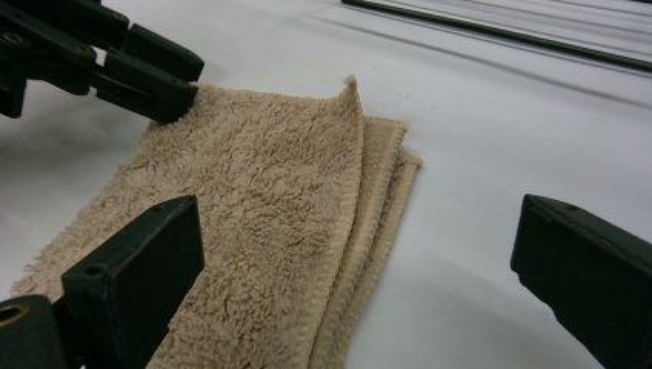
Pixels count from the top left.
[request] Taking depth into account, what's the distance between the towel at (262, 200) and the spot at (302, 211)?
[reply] 2 cm
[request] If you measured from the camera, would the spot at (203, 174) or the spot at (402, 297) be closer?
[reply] the spot at (402, 297)
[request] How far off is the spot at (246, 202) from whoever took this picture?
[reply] 14 cm
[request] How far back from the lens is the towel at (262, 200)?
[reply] 14 cm
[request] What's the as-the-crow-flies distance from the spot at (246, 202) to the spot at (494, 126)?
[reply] 12 cm
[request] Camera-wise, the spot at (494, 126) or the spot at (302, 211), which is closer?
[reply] the spot at (302, 211)
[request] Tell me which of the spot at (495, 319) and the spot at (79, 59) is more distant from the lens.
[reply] the spot at (79, 59)
